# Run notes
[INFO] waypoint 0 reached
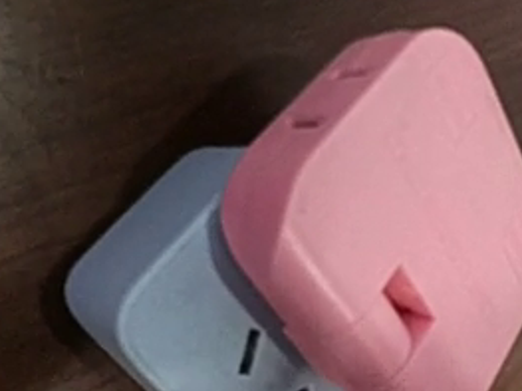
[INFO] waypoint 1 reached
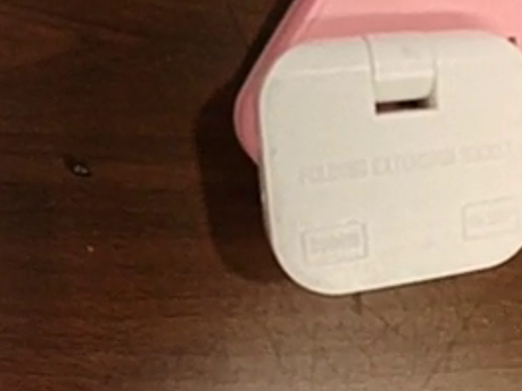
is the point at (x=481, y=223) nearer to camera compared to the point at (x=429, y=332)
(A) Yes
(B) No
(A) Yes
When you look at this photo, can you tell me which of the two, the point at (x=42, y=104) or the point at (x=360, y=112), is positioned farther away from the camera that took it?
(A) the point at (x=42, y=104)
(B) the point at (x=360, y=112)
(A) the point at (x=42, y=104)
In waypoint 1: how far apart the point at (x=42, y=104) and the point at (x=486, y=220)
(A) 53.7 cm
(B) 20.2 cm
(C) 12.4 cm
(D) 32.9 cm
(C) 12.4 cm
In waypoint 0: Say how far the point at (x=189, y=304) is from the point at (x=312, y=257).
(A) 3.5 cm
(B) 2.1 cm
(B) 2.1 cm
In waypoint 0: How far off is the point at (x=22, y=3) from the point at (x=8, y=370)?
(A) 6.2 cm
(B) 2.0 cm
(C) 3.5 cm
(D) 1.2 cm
(A) 6.2 cm
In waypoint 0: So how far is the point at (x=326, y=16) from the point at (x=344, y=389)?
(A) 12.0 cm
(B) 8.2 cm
(B) 8.2 cm
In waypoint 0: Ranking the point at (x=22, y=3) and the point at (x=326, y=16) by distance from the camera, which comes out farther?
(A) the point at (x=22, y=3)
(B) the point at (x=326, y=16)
(B) the point at (x=326, y=16)
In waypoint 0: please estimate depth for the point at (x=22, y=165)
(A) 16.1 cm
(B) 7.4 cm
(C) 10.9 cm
(C) 10.9 cm
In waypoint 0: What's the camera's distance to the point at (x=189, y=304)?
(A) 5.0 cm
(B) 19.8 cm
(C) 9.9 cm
(C) 9.9 cm
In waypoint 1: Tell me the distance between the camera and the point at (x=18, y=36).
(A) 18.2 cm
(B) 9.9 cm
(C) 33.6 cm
(A) 18.2 cm
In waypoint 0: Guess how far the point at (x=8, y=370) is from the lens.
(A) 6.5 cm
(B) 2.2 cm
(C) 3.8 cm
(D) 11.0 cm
(D) 11.0 cm
